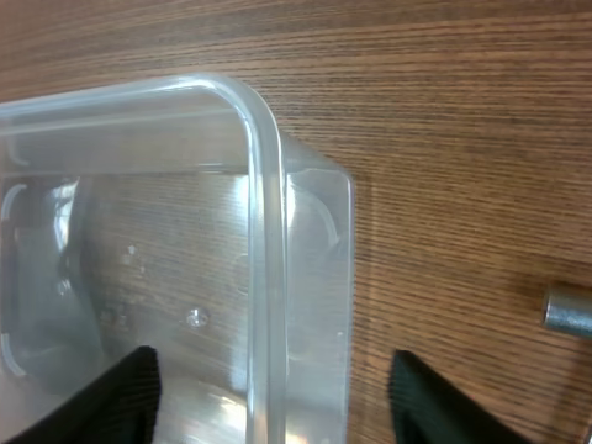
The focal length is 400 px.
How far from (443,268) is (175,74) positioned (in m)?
0.17

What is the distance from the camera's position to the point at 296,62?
19.0 cm

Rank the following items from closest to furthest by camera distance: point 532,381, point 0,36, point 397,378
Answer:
point 397,378, point 532,381, point 0,36

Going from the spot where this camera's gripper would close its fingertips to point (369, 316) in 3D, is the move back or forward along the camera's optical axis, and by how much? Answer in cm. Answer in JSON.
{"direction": "forward", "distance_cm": 8.2}

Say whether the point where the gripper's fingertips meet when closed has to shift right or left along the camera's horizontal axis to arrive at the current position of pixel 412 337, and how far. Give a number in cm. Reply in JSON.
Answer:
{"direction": "right", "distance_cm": 5.4}

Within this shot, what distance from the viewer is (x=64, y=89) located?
0.26m

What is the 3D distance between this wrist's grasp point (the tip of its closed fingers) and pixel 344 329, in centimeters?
9.2

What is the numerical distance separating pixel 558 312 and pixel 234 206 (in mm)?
142

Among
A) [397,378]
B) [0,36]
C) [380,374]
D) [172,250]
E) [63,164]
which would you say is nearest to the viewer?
[397,378]

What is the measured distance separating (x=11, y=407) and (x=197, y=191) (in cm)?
24.5

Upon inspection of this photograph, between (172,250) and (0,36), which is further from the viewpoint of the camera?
(0,36)

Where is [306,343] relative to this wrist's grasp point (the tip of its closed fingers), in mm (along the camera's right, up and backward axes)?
(10, -22, -93)

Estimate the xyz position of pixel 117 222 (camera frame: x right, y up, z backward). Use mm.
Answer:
(-111, 0, -242)

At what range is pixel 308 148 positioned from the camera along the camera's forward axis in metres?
0.19

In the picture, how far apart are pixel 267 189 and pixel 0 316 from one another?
31.6 cm

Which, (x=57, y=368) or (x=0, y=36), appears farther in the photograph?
(x=0, y=36)

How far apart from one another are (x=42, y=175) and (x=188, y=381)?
18.0cm

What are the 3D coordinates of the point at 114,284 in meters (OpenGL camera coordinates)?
(-0.114, -0.039, -0.244)

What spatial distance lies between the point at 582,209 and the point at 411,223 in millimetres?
58

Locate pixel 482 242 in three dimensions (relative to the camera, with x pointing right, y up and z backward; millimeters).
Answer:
(72, -8, -158)

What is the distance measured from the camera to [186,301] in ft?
0.72

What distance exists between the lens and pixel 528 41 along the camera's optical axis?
151mm

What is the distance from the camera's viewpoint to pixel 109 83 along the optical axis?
0.802ft

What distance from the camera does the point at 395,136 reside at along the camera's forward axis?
17.1cm

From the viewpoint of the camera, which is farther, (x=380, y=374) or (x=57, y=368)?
(x=57, y=368)

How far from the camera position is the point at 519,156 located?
15.3cm

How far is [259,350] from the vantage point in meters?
0.09
